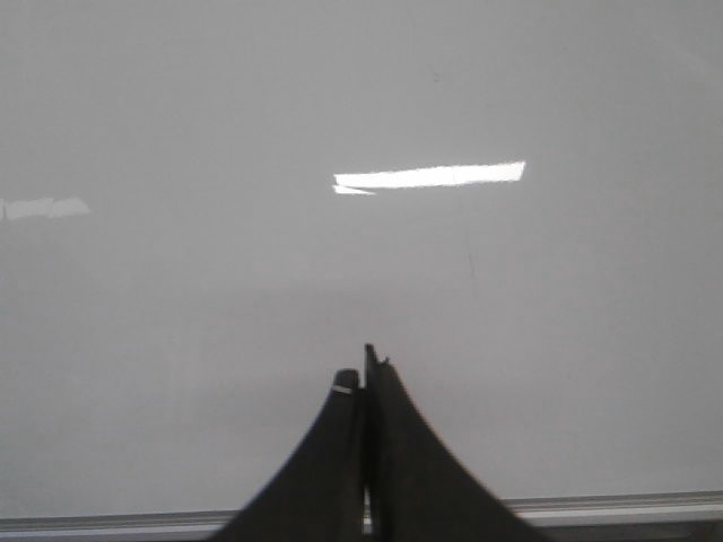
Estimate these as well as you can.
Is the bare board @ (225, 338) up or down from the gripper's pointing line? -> Down
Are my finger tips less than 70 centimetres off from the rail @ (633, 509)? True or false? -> True
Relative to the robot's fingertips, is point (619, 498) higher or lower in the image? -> Lower
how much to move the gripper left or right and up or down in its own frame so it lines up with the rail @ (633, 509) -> Right by 7.1 inches, down by 8.6 inches
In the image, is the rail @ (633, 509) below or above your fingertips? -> Below
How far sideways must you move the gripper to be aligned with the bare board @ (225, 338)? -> Left by 3.6 inches
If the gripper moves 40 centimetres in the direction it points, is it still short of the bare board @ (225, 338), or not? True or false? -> False
